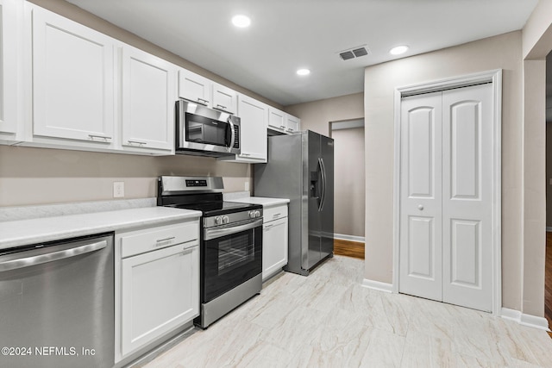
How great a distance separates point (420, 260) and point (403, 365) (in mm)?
1251

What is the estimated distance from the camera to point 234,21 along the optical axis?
2.16m

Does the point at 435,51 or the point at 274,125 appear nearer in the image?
the point at 435,51

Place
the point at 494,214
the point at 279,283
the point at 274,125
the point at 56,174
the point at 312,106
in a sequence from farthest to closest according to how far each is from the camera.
the point at 312,106 > the point at 274,125 > the point at 279,283 > the point at 494,214 > the point at 56,174

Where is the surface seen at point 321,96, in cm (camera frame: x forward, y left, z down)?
(412, -71, -138)

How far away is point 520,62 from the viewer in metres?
2.26

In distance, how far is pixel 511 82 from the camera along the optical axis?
2291mm

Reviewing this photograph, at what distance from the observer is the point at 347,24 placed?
221 centimetres

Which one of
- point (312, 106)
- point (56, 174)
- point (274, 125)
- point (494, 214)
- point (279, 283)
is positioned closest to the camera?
point (56, 174)

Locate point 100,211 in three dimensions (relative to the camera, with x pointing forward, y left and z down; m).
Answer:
(2.07, 1.38, 0.22)

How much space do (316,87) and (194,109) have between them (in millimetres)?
1992

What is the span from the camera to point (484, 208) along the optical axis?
2.43m

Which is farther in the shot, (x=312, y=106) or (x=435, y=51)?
(x=312, y=106)

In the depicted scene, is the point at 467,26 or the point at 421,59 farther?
the point at 421,59

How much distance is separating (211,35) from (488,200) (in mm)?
2940

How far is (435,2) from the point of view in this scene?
191cm

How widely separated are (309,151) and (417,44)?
1544 millimetres

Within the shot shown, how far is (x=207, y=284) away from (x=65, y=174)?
134 cm

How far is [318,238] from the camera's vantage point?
362cm

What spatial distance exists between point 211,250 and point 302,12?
2.02 m

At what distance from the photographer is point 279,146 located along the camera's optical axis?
352cm

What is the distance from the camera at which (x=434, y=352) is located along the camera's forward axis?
185 centimetres

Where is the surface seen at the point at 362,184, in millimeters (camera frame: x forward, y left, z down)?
(5102, -1685, 17)
